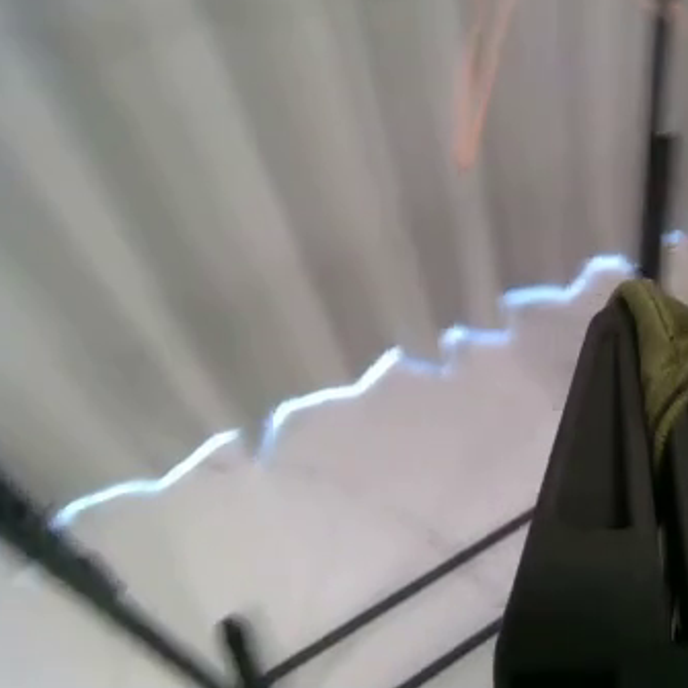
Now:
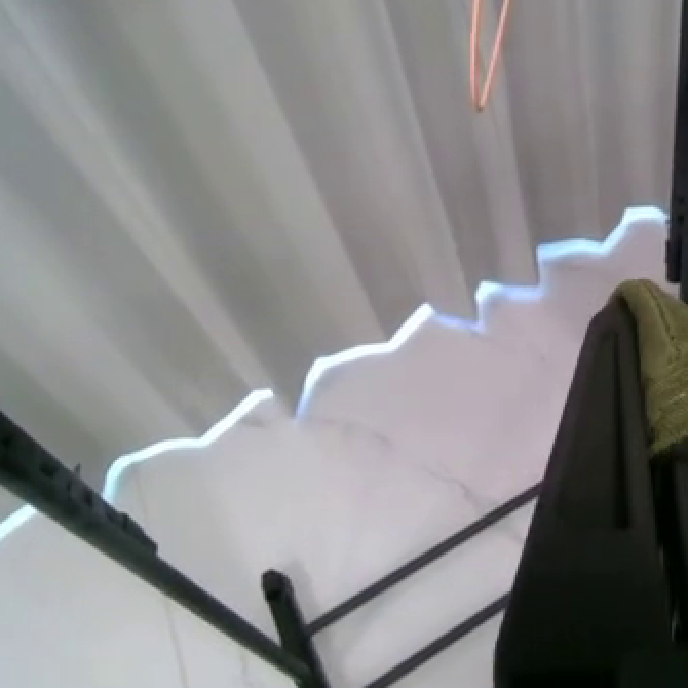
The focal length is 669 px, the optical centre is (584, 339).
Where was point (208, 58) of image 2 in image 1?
[190, 107]
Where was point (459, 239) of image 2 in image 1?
[428, 285]
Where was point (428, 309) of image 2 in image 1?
[395, 353]
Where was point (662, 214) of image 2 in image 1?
[625, 261]
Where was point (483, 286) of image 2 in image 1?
[450, 331]
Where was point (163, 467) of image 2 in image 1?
[117, 512]
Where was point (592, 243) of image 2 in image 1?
[556, 290]
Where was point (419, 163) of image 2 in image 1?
[393, 211]
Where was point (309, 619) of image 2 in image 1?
[269, 665]
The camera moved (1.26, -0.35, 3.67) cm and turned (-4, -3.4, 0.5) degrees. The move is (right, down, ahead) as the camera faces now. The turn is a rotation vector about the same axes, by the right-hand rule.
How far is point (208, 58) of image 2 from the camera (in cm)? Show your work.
Match in image 1: (190, 107)
Lens distortion: small
Corrected for the turn = (190, 107) rotated by (4, 3.4, -0.5) degrees = (230, 65)
Parallax in x = 230 - 208 = 22 px
Pixels from centre = 230 - 584 = -354 px
Depth = (focal length * move right - pixels from centre * move ahead) / parallax = (669 * 1.26 - (-354) * 3.67) / 22 = (842.94 - (-1299.18)) / 22 = 2142.12 / 22 = 97.4 cm
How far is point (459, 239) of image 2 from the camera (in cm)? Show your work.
Match in image 1: (428, 285)
Lens distortion: small
Corrected for the turn = (428, 285) rotated by (4, 3.4, -0.5) degrees = (468, 240)
Parallax in x = 468 - 459 = 9 px, too small to triangulate
Depth by eye: about 138.3 cm
